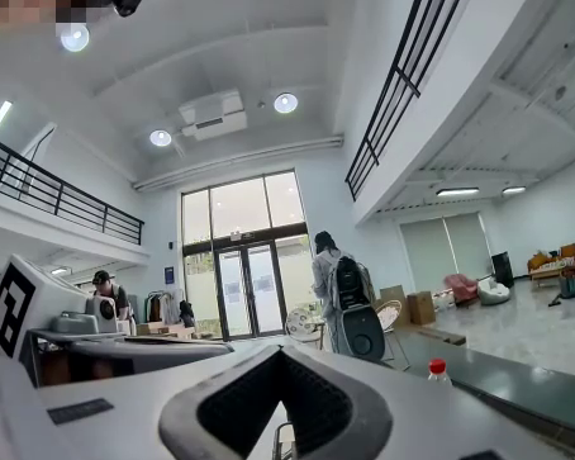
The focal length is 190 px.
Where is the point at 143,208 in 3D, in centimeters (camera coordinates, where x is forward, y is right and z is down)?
(468.2, -404.9, -68.0)

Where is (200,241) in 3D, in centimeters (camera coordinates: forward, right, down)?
(456.3, -218.0, 26.4)

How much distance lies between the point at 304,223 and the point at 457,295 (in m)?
4.067

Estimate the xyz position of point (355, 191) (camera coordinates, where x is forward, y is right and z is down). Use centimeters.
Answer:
(436.6, 158.7, -90.7)

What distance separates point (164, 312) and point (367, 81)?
5.898 meters

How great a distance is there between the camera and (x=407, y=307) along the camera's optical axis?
360.8 centimetres

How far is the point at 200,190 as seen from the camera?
499.2 centimetres

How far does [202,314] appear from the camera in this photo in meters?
4.067

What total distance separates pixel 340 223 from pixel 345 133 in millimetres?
2203

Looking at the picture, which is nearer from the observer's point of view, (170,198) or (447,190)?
(447,190)

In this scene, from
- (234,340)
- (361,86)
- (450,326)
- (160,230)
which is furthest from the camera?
(160,230)

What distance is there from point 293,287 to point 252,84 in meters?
4.653

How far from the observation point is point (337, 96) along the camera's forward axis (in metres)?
3.650

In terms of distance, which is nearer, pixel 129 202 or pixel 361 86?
pixel 361 86

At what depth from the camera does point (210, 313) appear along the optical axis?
4074mm

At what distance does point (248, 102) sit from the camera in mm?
4117

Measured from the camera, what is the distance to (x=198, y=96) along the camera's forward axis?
368.1 centimetres

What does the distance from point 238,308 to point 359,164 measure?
416.8cm

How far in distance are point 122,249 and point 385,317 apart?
202.59 inches

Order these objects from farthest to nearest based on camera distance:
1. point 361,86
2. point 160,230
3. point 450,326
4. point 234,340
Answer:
point 160,230 → point 234,340 → point 361,86 → point 450,326

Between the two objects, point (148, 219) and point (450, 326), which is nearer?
point (450, 326)

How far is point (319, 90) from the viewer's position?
4083 millimetres

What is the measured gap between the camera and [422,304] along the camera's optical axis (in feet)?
10.869
